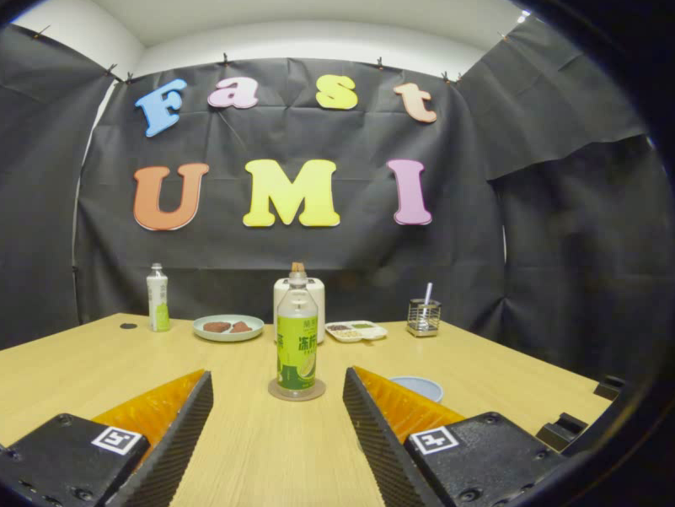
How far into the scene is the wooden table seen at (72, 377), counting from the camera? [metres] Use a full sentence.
The depth of the wooden table seen at (72, 377) is 0.220m.

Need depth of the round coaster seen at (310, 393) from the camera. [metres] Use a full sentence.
The picture puts the round coaster seen at (310, 393) at a depth of 0.343m.

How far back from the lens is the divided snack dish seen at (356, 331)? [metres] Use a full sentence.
From the lens, the divided snack dish seen at (356, 331) is about 0.694m away.

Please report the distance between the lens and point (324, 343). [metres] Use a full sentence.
Looking through the camera, point (324, 343) is about 0.615m away.

